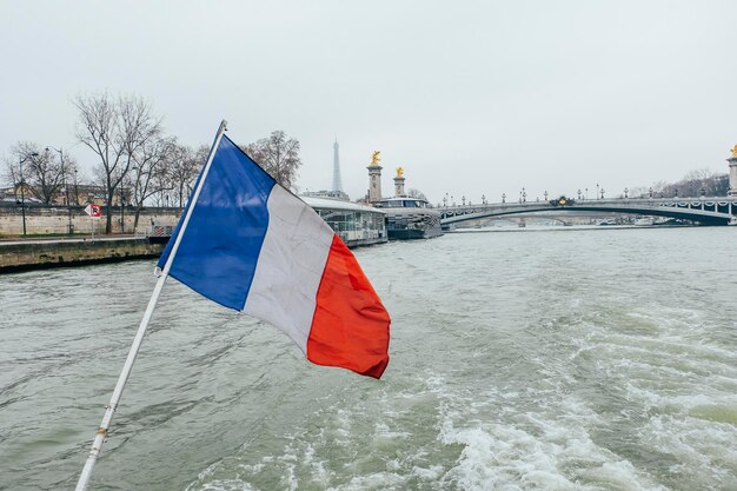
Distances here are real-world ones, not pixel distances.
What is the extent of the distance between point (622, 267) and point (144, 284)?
19928 millimetres

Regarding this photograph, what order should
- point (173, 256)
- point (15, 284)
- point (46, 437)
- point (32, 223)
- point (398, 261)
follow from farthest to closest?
point (32, 223)
point (398, 261)
point (15, 284)
point (46, 437)
point (173, 256)

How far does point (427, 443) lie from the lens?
498 centimetres

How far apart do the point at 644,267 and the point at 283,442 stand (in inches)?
845

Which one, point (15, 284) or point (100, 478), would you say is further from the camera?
point (15, 284)

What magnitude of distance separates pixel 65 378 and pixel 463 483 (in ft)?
19.9

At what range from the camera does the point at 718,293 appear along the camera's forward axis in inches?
560

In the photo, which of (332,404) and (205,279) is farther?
(332,404)

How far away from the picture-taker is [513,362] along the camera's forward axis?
307 inches

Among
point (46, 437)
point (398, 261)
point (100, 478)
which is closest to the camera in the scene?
point (100, 478)

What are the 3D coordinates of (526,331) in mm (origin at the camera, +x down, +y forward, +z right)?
(1712, 9938, 3155)

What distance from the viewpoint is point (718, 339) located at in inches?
349

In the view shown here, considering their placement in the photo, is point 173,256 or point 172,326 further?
point 172,326

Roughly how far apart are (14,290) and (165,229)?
17.5m

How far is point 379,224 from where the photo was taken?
57.6 meters

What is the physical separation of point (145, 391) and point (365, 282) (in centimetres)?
474

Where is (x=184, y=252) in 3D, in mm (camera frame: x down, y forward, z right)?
(44, 3127, -1155)

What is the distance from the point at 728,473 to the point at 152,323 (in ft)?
34.5

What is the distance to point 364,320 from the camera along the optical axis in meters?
3.35

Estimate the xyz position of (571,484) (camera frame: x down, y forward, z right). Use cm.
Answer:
(199, 416, 169)

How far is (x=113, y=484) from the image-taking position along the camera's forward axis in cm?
427

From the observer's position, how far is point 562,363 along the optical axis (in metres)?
7.71

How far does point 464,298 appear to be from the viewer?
14.4 metres
